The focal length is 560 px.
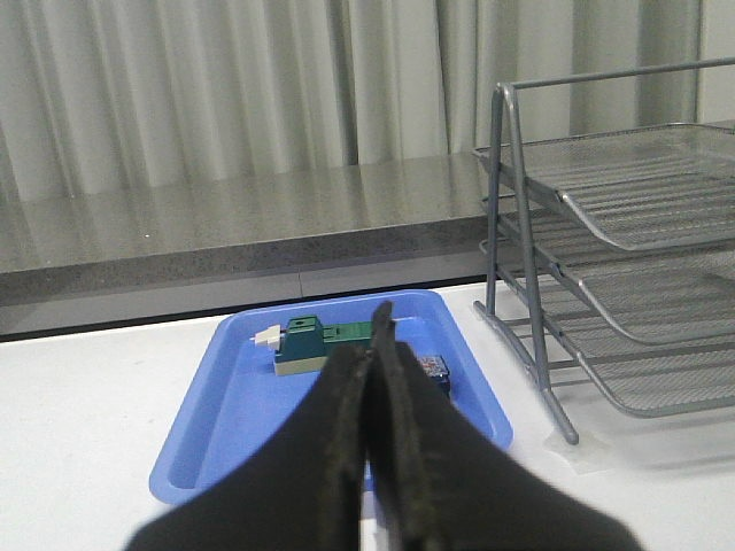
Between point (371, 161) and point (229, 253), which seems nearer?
point (229, 253)

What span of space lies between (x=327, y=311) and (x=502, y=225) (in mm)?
220

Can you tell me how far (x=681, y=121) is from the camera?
1.261m

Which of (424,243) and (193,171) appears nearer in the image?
(424,243)

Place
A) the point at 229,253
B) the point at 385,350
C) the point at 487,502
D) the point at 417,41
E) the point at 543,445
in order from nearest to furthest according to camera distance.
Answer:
1. the point at 487,502
2. the point at 385,350
3. the point at 543,445
4. the point at 229,253
5. the point at 417,41

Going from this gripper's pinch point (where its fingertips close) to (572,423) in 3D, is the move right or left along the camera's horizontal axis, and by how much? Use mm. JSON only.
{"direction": "right", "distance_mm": 164}

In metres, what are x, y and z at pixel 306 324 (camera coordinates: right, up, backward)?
(-0.062, -0.071, -0.562)

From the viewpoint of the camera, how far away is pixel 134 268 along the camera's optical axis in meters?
0.700

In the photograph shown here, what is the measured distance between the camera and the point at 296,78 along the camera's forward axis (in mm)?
1182

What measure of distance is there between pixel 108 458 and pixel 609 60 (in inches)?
48.38

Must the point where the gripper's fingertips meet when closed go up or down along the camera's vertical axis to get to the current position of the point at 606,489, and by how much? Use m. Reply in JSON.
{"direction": "down", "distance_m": 0.128}

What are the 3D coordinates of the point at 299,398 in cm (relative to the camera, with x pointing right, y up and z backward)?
(-6.3, -13.3, -51.7)

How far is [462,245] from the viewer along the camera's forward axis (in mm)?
726

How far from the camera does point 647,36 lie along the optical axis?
123.6cm

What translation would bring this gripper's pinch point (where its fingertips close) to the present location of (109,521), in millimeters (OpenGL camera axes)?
(-179, -154, -281)

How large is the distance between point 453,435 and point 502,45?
4.104ft

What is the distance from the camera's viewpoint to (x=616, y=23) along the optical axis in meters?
1.231

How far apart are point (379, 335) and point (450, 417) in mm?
43

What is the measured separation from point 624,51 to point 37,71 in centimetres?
121.3

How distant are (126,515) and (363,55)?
97.5 centimetres

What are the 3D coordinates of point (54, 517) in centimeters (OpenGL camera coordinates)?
(-22.3, -18.8, -40.6)

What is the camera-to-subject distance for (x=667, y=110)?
1260mm

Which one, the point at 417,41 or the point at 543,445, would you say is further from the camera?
the point at 417,41

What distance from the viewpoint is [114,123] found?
118.2cm

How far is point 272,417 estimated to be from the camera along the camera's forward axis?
1.618 ft

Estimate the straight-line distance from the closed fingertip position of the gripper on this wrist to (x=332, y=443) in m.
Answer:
0.044

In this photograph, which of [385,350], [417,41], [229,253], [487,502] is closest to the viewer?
[487,502]
